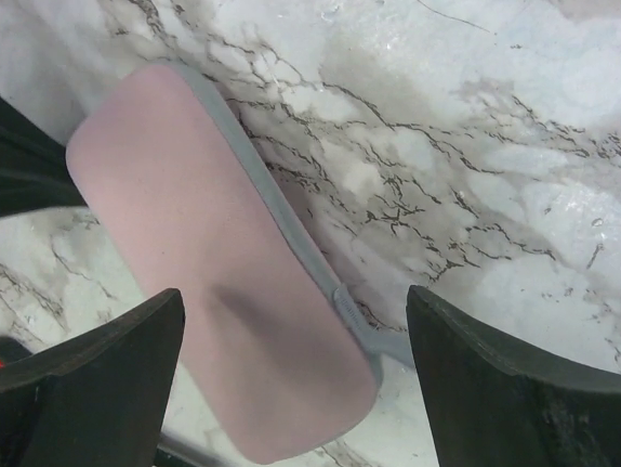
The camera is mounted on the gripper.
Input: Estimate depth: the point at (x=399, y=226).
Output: about 0.194 meters
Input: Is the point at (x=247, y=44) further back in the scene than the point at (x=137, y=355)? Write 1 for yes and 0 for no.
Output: 1
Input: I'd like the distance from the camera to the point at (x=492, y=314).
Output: about 0.189 meters
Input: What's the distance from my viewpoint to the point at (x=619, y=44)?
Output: about 0.153 meters
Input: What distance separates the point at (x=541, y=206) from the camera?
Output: about 0.173 meters
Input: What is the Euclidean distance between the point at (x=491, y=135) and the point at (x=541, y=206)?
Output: about 0.035 meters
